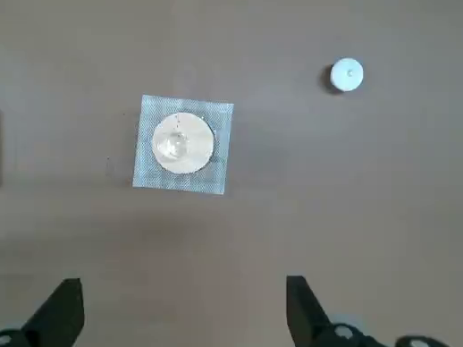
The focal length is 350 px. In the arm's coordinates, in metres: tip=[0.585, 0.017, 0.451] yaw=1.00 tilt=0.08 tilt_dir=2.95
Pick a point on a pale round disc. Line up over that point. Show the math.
Pale round disc: pixel (182, 139)
Going straight down, the gripper lands at: (208, 188)
Offset right in the image ≈ -0.034 m
Offset up in the image ≈ 0.067 m
Image right, in the arm's axes = (cos(yaw), sin(yaw)) = (cos(1.00), sin(1.00)) = (0.540, 0.841)
Image up, in the arm's axes = (-sin(yaw), cos(yaw)) = (-0.841, 0.540)
Move = offset right × image right + offset up × image up = -0.034 × (0.540, 0.841) + 0.067 × (-0.841, 0.540) = (-0.075, 0.008) m
Goal = tip + move = (0.585, 0.017) + (-0.075, 0.008) = (0.510, 0.025) m
Length of the move = √((-0.075)² + 0.008²) = 0.075 m
Lined up already (within 0.02 m)? 0.075 ≥ 0.02, so no
